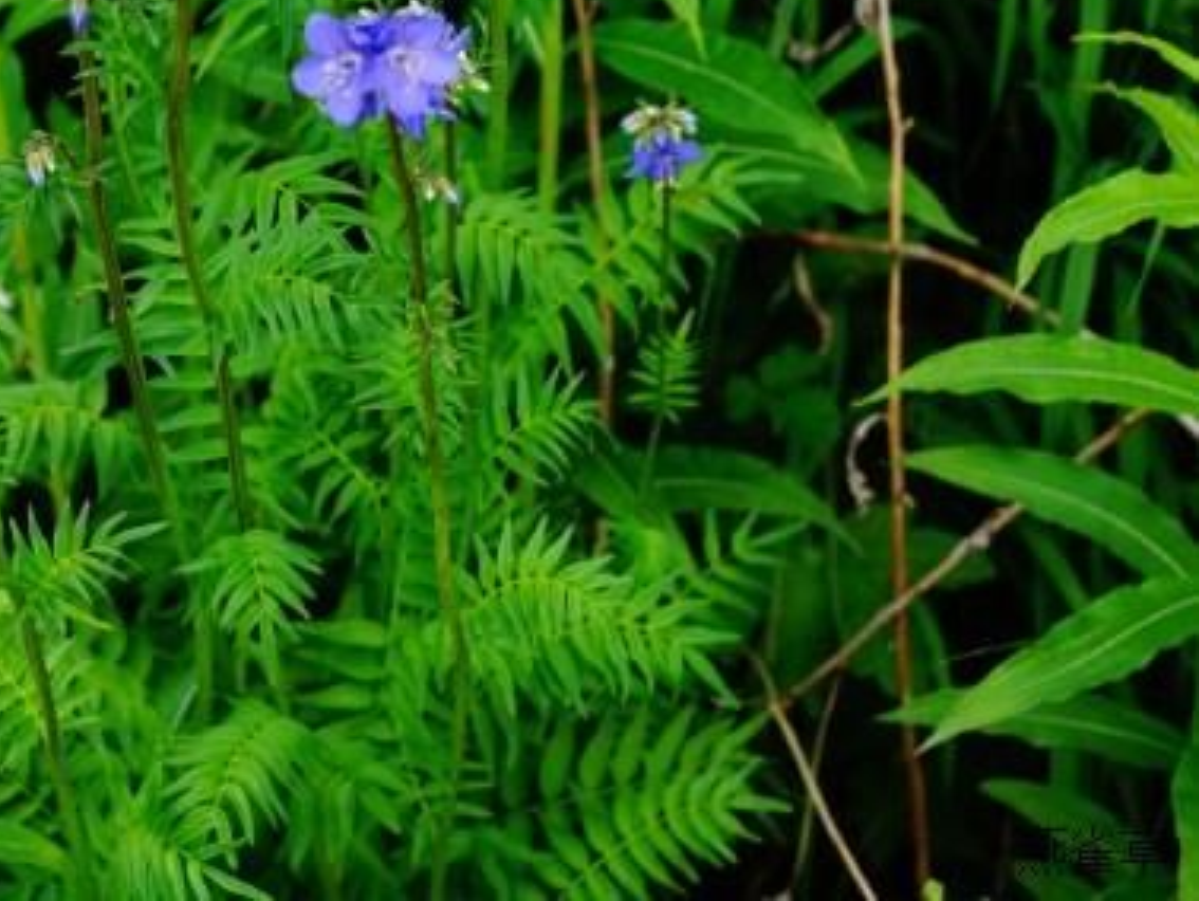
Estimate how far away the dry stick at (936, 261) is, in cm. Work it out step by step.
Endpoints: (791, 235), (1063, 321)
True span ≈ 8.9 cm
Span in the image = sqrt((1063 - 791)^2 + (321 - 235)^2) = 285 px
Focal length ≈ 4680 px
Depth = focal length * true span / span in the image = 4680 * 8.9 / 285 = 146.1 cm
